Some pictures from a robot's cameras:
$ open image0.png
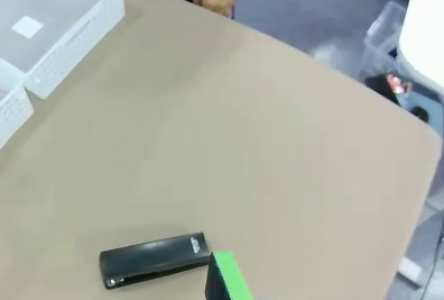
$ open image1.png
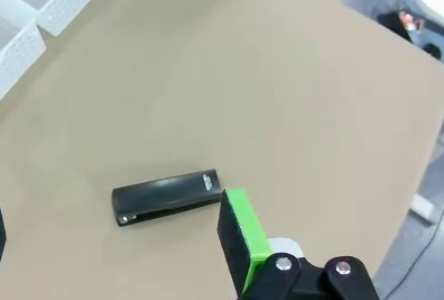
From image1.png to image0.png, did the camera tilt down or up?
up
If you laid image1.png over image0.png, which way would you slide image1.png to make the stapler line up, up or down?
down
